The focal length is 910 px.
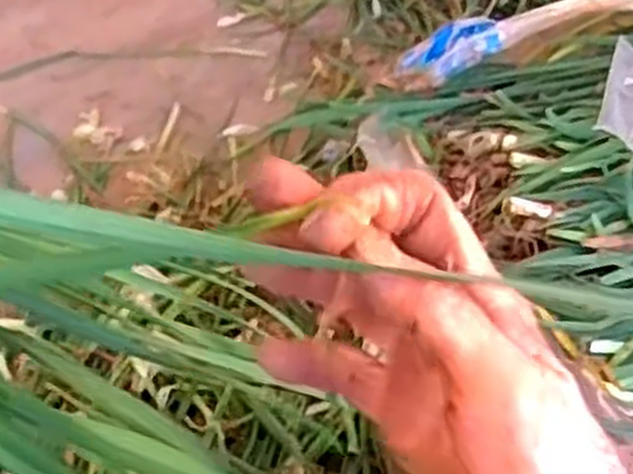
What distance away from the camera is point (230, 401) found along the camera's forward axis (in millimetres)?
857

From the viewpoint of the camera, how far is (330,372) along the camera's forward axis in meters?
0.30

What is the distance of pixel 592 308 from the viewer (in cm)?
45.5

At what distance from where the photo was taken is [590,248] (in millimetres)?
478

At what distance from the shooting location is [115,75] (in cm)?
133.6

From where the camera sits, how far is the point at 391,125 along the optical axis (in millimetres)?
636

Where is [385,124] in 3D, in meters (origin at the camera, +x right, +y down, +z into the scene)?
(0.051, -0.075, 0.639)

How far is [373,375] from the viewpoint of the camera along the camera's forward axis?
0.30 meters

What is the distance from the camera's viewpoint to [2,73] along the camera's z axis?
1.38 metres

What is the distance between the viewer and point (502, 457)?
22.5cm
